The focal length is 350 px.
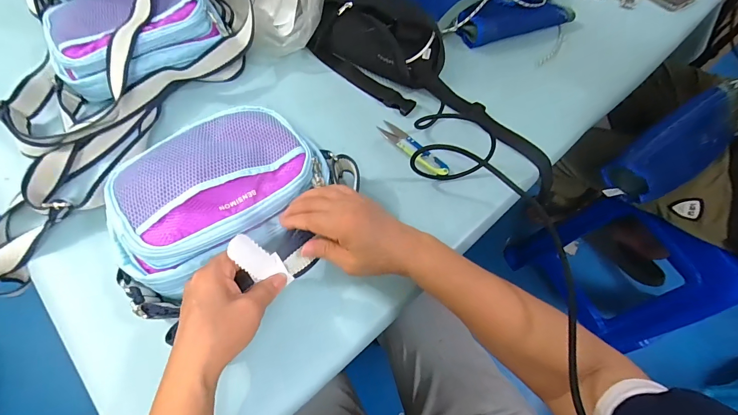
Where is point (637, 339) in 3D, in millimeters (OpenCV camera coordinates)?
(689, 338, 895)

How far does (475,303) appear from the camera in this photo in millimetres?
315

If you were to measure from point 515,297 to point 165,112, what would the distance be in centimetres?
47.9

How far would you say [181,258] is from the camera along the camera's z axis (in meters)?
0.328

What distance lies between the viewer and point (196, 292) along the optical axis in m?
0.269

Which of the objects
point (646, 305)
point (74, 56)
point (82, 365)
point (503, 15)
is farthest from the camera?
point (646, 305)

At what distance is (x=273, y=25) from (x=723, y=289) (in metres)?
0.955

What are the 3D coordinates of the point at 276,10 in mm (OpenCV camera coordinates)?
(-146, -309, 548)

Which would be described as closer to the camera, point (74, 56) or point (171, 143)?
point (171, 143)

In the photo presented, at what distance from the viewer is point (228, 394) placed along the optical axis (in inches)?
12.38

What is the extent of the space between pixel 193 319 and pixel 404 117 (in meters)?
0.363

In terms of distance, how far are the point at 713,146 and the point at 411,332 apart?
1.848 feet

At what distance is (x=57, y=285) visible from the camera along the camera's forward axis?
359 millimetres

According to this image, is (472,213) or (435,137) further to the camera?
(435,137)

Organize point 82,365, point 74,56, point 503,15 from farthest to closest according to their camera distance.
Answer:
point 503,15 > point 74,56 > point 82,365

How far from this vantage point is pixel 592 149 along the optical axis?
0.929m

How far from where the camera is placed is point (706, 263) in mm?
676

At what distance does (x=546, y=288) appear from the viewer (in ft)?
3.298

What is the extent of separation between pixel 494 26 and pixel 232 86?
1.371 feet

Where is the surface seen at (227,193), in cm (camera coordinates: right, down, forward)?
(-14.1, -1.4, 34.9)

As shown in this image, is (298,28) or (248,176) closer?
(248,176)

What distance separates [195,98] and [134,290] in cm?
28.0

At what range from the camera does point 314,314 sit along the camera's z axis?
1.161ft
